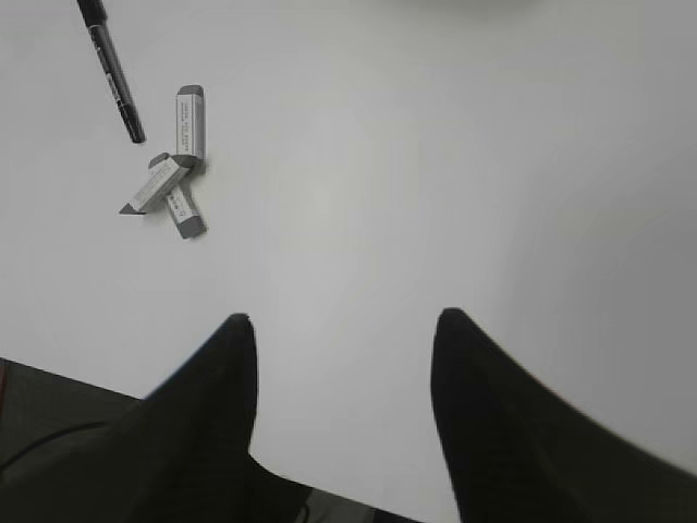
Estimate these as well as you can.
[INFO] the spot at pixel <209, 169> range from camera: 14.9 inches.
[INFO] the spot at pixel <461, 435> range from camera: 3.9 inches.
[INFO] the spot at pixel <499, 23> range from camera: 13.3 inches.
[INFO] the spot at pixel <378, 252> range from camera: 14.0 inches.
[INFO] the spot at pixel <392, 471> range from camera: 14.1 inches.
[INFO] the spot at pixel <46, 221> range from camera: 16.1 inches.
